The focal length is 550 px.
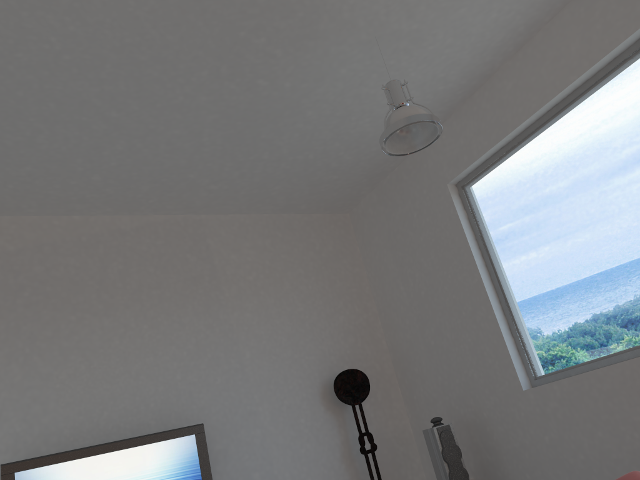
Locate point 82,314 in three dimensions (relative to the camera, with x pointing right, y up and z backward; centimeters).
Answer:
(-191, -60, -445)

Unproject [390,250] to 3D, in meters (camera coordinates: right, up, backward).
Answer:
(0.71, -0.10, -5.56)

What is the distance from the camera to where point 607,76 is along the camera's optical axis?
3.67m

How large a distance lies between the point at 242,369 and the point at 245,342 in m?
0.25

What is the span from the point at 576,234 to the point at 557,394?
3.78 feet

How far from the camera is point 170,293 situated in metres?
4.86

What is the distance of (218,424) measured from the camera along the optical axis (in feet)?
14.9

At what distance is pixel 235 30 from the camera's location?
3.26m

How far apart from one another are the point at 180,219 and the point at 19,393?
1970 mm

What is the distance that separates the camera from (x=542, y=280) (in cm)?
418

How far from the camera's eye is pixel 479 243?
4.67 m

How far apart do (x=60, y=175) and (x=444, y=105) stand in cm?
307

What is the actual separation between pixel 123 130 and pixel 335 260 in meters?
2.68

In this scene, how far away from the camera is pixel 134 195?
4.70 metres

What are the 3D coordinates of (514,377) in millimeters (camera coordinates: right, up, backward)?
(1499, -1061, -4267)

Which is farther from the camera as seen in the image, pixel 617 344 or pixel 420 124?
pixel 617 344

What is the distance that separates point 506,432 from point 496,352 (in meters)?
0.62

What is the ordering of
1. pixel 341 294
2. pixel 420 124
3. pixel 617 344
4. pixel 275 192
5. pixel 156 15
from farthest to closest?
1. pixel 341 294
2. pixel 275 192
3. pixel 617 344
4. pixel 420 124
5. pixel 156 15

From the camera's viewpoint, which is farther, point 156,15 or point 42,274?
point 42,274

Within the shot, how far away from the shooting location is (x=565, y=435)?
390 centimetres

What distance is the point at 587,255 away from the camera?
3852mm

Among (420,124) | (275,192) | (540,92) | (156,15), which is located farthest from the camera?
(275,192)

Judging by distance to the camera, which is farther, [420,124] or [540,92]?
[540,92]
